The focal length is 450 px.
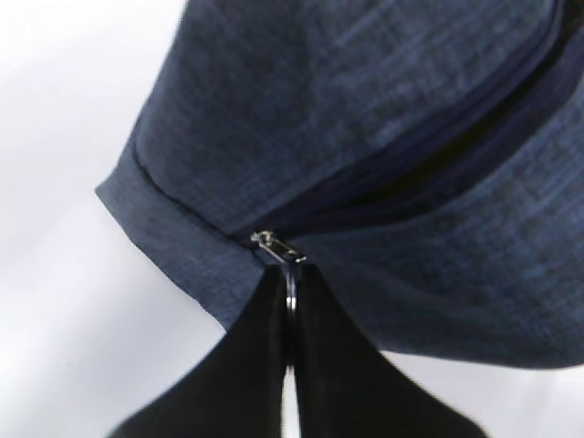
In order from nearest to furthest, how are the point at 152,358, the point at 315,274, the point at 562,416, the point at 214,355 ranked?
the point at 214,355 → the point at 315,274 → the point at 152,358 → the point at 562,416

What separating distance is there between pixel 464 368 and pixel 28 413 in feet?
0.717

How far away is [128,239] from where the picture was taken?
21.2 centimetres

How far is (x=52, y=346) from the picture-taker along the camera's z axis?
190mm

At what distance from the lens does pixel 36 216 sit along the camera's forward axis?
0.201 metres

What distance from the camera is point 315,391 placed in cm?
6.7

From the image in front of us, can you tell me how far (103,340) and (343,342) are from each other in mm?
152

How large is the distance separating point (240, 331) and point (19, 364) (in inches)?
5.82

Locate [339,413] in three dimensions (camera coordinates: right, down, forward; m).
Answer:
(0.006, 0.028, 0.060)

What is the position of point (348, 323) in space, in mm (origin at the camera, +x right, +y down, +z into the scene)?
(11, 24, 89)

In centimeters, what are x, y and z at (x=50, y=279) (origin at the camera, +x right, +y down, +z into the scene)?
(-10.6, 3.4, 19.7)

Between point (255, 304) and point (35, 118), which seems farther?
point (35, 118)

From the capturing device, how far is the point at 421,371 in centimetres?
24.8

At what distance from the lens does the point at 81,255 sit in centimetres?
20.3

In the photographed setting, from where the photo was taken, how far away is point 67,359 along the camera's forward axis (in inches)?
7.52

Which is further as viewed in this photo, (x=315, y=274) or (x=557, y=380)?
(x=557, y=380)

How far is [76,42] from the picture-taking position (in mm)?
228

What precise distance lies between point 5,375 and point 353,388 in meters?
0.175

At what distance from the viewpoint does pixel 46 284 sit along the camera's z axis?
196 millimetres

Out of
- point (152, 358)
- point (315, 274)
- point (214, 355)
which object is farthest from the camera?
point (152, 358)

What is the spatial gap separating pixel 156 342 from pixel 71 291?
43 millimetres

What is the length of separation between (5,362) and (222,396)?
0.163 metres
